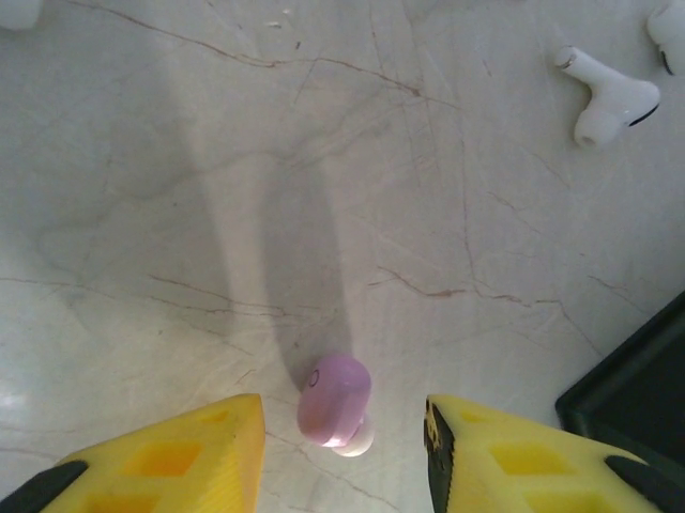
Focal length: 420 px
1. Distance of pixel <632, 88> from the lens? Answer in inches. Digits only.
4.6
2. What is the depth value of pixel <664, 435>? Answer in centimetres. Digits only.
12.1
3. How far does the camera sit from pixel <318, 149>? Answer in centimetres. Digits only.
9.6
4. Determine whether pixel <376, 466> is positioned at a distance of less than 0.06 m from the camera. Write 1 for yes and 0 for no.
0
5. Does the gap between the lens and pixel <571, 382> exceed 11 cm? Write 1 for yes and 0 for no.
1
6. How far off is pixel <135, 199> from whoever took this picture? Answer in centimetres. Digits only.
8.3
